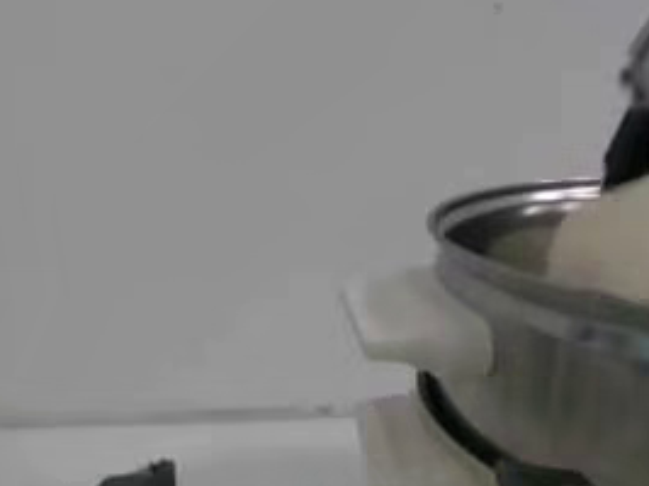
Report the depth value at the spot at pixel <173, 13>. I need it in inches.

23 in.

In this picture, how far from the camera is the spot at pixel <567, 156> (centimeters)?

64 cm.

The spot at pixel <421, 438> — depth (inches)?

13 in.

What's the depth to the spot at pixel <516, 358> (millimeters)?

266 mm.

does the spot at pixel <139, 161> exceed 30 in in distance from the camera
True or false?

False.

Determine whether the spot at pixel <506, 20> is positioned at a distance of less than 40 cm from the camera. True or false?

False.

